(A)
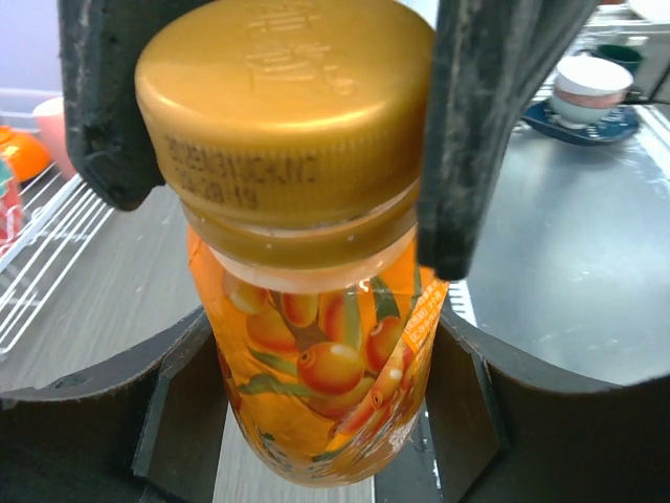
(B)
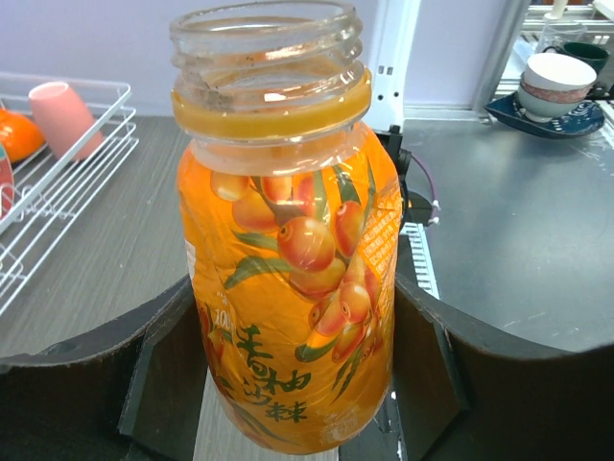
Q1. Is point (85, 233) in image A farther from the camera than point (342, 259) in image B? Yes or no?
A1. yes

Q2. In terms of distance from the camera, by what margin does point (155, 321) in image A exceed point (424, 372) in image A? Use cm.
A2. 38.5 cm

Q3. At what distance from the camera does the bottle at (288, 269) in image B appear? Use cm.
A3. 8.2 cm

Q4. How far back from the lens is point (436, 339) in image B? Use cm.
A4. 8.7 cm

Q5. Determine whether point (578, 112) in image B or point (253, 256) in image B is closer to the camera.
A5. point (253, 256) in image B

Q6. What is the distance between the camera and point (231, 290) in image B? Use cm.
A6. 8.7 cm

